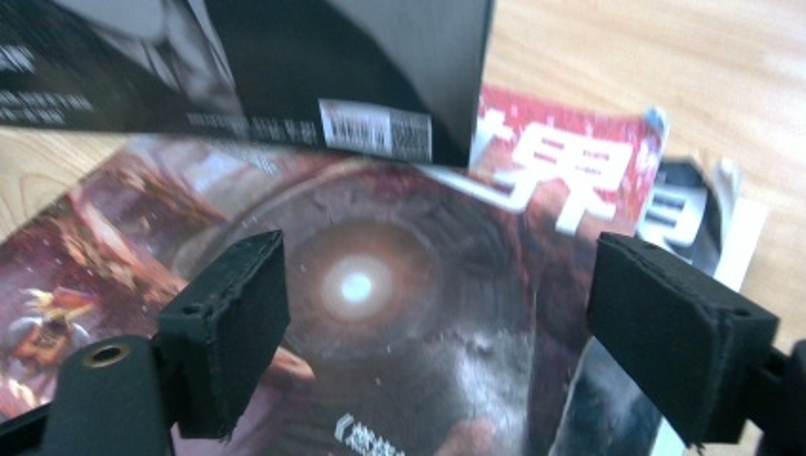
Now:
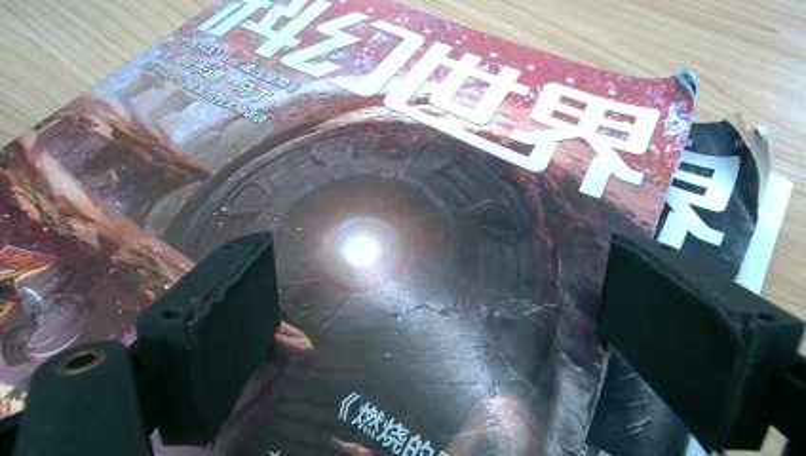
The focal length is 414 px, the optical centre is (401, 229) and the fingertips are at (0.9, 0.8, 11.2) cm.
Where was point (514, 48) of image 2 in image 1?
[500, 91]
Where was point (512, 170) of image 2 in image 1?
[494, 210]
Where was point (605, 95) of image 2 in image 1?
[583, 134]
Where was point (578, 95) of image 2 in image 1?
[558, 136]
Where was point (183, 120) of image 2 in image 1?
[204, 171]
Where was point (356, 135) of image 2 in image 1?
[353, 181]
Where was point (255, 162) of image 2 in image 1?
[265, 207]
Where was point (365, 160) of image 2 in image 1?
[362, 204]
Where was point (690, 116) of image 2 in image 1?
[660, 150]
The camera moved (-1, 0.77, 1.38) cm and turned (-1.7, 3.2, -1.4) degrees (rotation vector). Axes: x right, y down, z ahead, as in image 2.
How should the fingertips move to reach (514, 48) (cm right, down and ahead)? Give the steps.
Same point in image 1: (500, 91)
Lens distortion: small
With the camera's turn undone = (500, 91) rotated by (1.7, -3.2, 1.4) degrees = (480, 81)
Parallax in x = 480 − 514 = -34 px
Pixels from centre = 480 − 401 = 79 px
Depth = (focal length × move right − pixels from centre × move ahead) / parallax = (414 × (-1) − 79 × 1.38) / (-34) = (-414 − 109.02) / (-34) = -523.02 / (-34) = 15.4 cm
Right of the camera = (x − centre x) × depth / focal length = (514 − 401) × 15.4 / 414 = 4.2 cm
Down from the camera = (y − centre y) × depth / focal length = (48 − 229) × 15.4 / 414 = -6.7 cm
Offset = (right, down, depth) − fingertips = (4.2, -6.7, 15.4) − (0.9, 0.8, 11.2) = (3.3, -7.5, 4.2) cm
Between the fingers? no
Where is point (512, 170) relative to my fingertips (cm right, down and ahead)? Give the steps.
Same point in image 1: (494, 210)
Lens distortion: small
With the camera's turn undone = (494, 210) rotated by (1.7, -3.2, 1.4) degrees = (471, 200)
Parallax in x = 471 − 512 = -41 px
Pixels from centre = 471 − 401 = 70 px
Depth = (focal length × move right − pixels from centre × move ahead) / parallax = (414 × (-1) − 70 × 1.38) / (-41) = (-414 − 96.6) / (-41) = -510.6 / (-41) = 12.5 cm
Right of the camera = (x − centre x) × depth / focal length = (512 − 401) × 12.5 / 414 = 3.4 cm
Down from the camera = (y − centre y) × depth / focal length = (170 − 229) × 12.5 / 414 = -1.8 cm
Offset = (right, down, depth) − fingertips = (3.4, -1.8, 12.5) − (0.9, 0.8, 11.2) = (2.5, -2.6, 1.3) cm
Between the fingers? no
